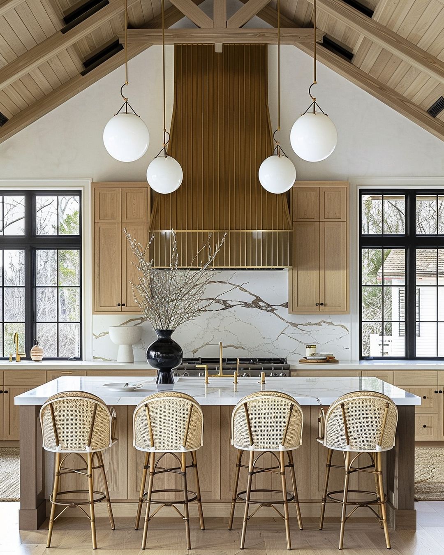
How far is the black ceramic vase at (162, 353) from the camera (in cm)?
382.4
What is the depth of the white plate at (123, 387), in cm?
368.9
